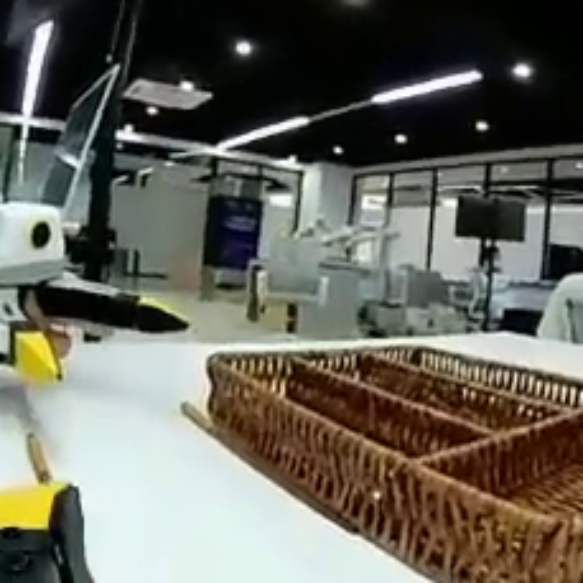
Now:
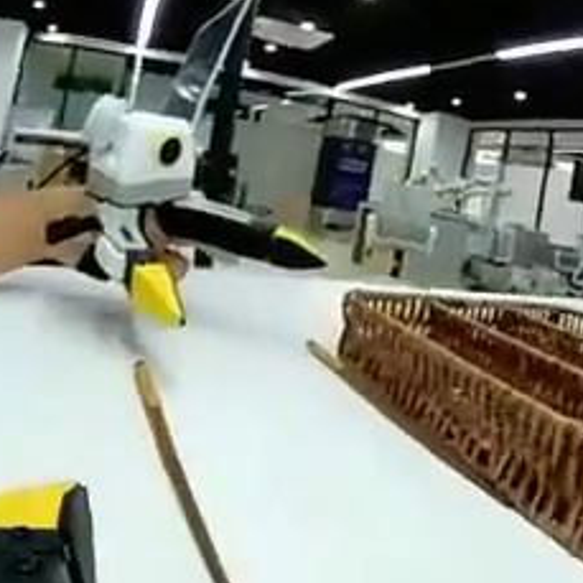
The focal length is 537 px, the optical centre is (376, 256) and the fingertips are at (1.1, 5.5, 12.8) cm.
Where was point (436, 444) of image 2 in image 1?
[292, 485]
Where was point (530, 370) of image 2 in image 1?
[379, 410]
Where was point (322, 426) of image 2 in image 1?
[193, 481]
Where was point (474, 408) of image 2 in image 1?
[317, 449]
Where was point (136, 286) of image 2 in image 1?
[20, 353]
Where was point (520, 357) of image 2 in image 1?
[369, 399]
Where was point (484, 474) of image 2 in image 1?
[331, 507]
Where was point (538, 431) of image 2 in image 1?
[365, 464]
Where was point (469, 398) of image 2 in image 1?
[312, 441]
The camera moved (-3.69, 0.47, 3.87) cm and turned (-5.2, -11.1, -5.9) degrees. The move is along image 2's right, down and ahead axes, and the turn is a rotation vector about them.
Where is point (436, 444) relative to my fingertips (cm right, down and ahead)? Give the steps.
Same point in image 1: (292, 485)
Lens distortion: too large to triangulate
Depth ~ 28.8 cm
Right of the camera ~ 3.4 cm
Down from the camera ~ 10.6 cm
From the fingertips = (right, down, depth) - fingertips = (3.4, 10.6, 28.8) - (1.1, 5.5, 12.8) = (2.3, 5.1, 16.0) cm
Between the fingers? no
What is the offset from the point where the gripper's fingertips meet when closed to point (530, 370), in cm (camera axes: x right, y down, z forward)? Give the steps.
Same point in image 1: (379, 410)
Lens distortion: too large to triangulate
Depth ~ 34.5 cm
Right of the camera ~ 10.4 cm
Down from the camera ~ 7.7 cm
From the fingertips = (right, down, depth) - fingertips = (10.4, 7.7, 34.5) - (1.1, 5.5, 12.8) = (9.3, 2.2, 21.7) cm
Between the fingers? no
